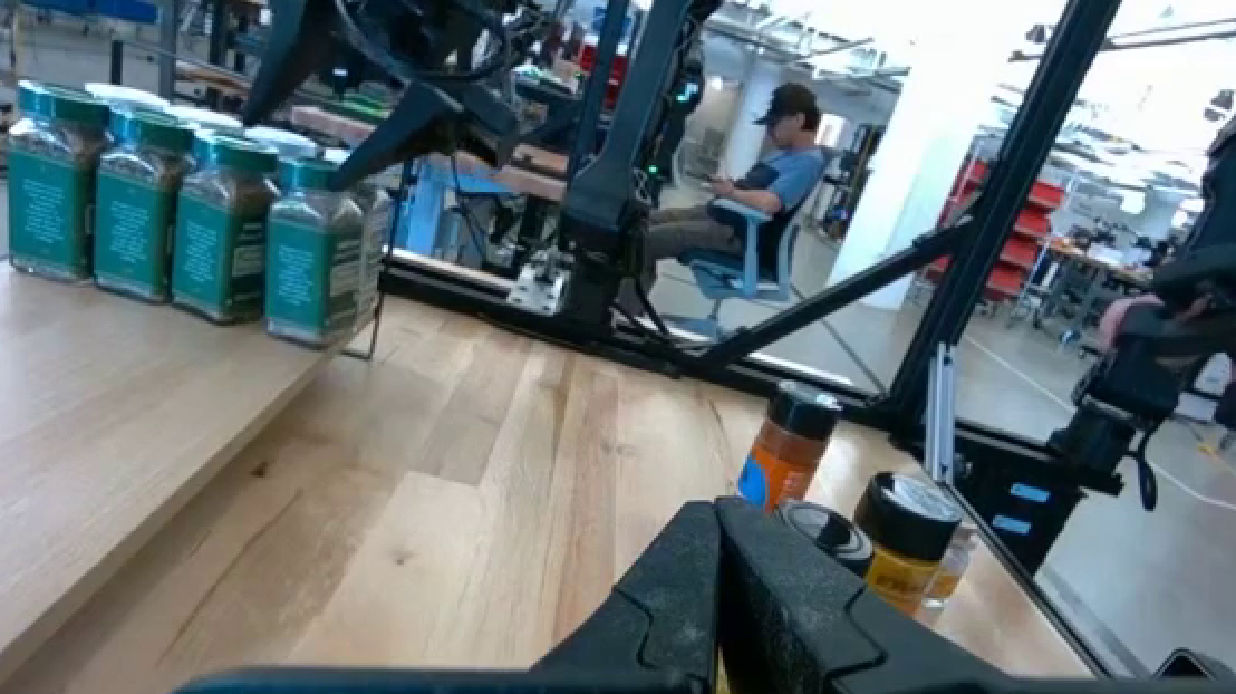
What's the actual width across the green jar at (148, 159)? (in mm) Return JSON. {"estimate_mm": 43}
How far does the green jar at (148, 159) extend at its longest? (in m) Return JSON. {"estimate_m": 0.108}
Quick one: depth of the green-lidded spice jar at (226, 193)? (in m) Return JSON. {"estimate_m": 0.409}
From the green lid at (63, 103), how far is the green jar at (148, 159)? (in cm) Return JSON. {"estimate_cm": 4.9}
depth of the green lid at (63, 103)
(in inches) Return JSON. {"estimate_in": 15.5}
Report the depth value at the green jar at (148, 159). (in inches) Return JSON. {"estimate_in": 15.9}
